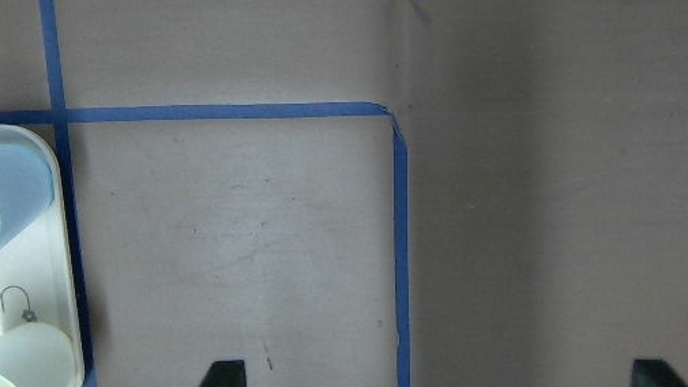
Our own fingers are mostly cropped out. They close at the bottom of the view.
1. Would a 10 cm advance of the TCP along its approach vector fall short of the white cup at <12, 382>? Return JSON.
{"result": true}
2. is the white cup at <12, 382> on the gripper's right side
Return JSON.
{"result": false}
